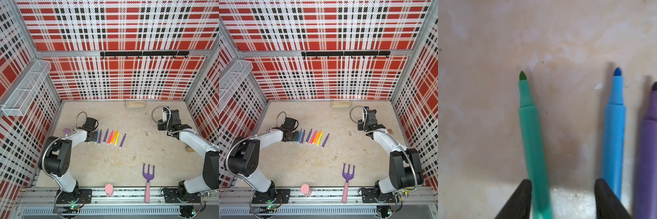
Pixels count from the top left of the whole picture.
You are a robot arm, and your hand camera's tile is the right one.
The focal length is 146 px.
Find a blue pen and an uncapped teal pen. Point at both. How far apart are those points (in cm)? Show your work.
Blue pen: at (613, 138), depth: about 10.3 cm
Uncapped teal pen: at (532, 147), depth: about 11.0 cm
Gap across the image: about 5.9 cm
Depth gap = 11.0 - 10.3 = 0.7 cm
Distance = sqrt(gap across the image^2 + depth gap^2) = sqrt(5.9^2 + 0.7^2) = 5.9 cm
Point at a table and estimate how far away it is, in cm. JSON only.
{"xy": [442, 67], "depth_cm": 12.8}
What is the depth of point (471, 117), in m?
0.125
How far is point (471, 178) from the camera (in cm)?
12.5
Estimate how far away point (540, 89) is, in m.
0.120
